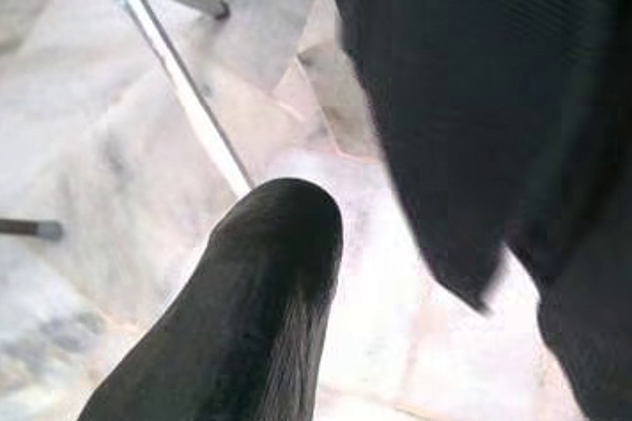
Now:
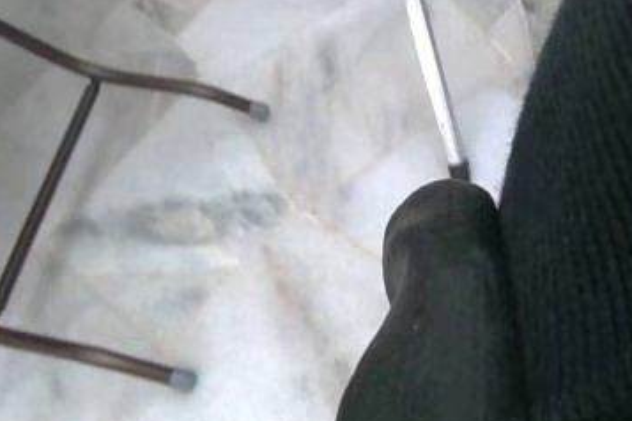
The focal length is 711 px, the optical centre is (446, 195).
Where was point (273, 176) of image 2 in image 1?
[81, 294]
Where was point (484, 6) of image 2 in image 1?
[262, 71]
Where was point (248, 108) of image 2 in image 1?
[37, 231]
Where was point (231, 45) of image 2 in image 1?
[2, 167]
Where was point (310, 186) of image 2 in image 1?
[124, 295]
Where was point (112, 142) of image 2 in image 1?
out of view
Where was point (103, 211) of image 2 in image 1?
out of view
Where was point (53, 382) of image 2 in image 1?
out of view
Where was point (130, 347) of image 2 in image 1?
out of view
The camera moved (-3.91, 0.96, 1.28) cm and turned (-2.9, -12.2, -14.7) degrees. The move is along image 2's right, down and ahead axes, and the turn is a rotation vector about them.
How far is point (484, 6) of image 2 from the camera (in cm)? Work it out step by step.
Match in image 1: (262, 71)
Lens distortion: small
Corrected for the turn = (262, 71) rotated by (2.9, 12.2, 14.7) degrees = (456, 15)
Shift in x = 456 - 484 = -28 px
Pixels from centre = 456 - 446 = 10 px
Depth = (focal length * move right - pixels from centre * move ahead) / shift = (711 * (-3.91) - 10 * 1.28) / (-28) = (-2780.01 - 12.8) / (-28) = -2792.81 / (-28) = 99.7 cm
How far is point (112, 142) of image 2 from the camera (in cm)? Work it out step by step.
Match in image 1: out of view, so can't triangulate
Depth ~ 108.3 cm
